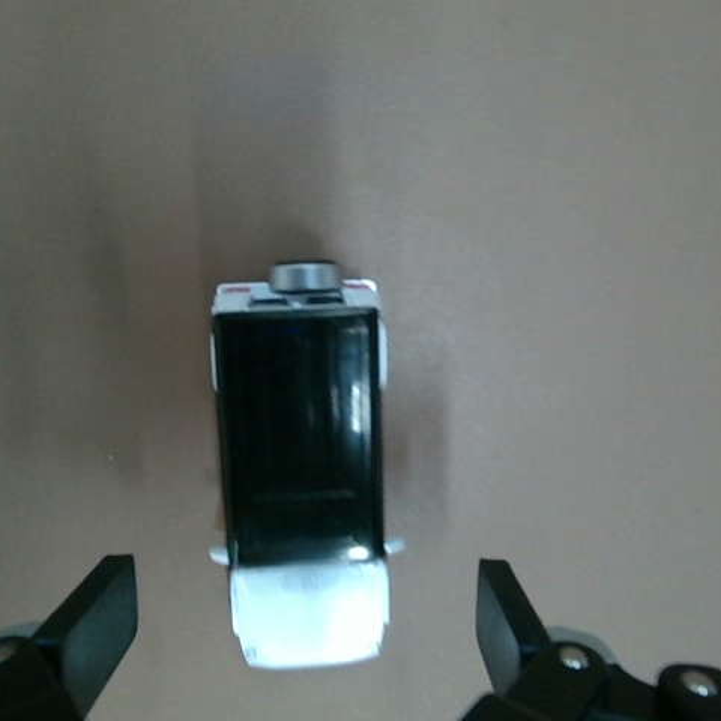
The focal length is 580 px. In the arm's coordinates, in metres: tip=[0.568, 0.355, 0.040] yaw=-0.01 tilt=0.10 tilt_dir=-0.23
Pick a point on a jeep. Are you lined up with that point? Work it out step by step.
Jeep: at (305, 481)
Going straight down, the gripper lands at: (312, 573)
Offset right in the picture: about -0.001 m
Offset up in the picture: about 0.028 m
Picture right, in the arm's axes = (cos(yaw), sin(yaw)) = (cos(-0.01), sin(-0.01)) = (1.000, -0.010)
Picture up, in the arm's axes = (-sin(yaw), cos(yaw)) = (0.010, 1.000)
Move = offset right * picture right + offset up * picture up = -0.001 * (1.000, -0.010) + 0.028 * (0.010, 1.000) = (-0.001, 0.028) m
Goal = tip + move = (0.568, 0.355) + (-0.001, 0.028) = (0.567, 0.383) m
Distance to move = sqrt((-0.001)^2 + 0.028^2) = 0.028 m
Lined up (within 0.02 m)? 0.028 >= 0.02, so no
